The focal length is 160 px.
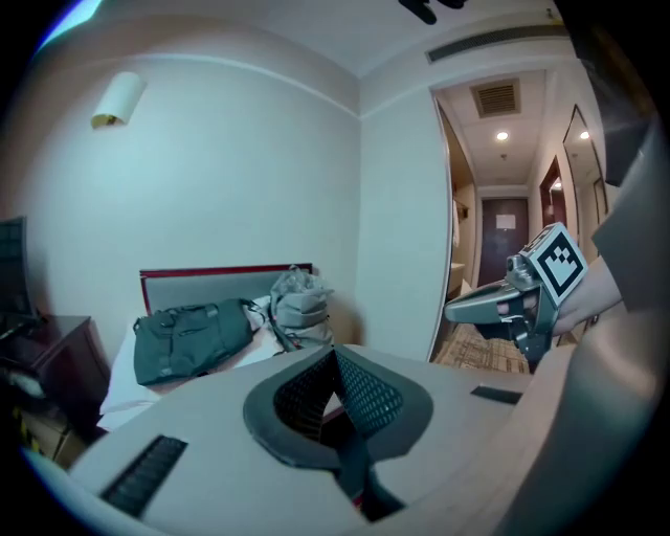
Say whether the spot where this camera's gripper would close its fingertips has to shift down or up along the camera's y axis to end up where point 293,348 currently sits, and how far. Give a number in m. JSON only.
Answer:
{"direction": "down", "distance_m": 0.307}

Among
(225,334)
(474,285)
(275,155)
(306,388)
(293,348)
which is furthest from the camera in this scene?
(474,285)

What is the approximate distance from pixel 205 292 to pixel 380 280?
1.054 m

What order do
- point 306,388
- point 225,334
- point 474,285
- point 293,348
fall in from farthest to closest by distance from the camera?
point 474,285
point 293,348
point 225,334
point 306,388

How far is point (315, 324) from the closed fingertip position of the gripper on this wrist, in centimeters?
60.9

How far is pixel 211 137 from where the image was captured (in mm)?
544

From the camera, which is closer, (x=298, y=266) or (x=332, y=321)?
(x=298, y=266)

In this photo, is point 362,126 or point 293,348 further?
point 362,126

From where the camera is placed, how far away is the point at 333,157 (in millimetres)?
992

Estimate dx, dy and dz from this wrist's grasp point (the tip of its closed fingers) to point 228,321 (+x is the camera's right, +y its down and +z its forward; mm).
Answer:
(-370, 148, 383)

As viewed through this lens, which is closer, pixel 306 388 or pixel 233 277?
pixel 306 388

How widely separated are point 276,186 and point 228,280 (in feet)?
1.802

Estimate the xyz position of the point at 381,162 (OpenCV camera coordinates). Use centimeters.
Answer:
(37.6, -75.4, 101.2)

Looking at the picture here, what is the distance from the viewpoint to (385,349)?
108.5cm

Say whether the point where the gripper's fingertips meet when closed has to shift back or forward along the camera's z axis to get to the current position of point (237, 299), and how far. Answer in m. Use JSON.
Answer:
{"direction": "forward", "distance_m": 0.525}

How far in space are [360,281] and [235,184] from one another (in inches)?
41.92

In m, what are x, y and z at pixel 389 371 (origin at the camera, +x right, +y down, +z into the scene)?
(0.028, 0.049, 0.063)

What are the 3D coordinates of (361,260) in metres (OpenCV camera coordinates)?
(0.247, -0.043, 1.231)

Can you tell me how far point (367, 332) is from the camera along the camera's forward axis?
4.001 feet

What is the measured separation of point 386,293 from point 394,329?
0.857 feet

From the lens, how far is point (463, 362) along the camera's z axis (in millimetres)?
1098

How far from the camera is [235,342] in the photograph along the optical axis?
438 millimetres

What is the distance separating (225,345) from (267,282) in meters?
0.406

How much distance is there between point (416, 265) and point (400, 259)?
4.46 inches

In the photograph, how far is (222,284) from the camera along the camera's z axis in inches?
25.85

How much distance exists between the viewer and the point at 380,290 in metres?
1.108

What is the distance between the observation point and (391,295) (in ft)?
3.420
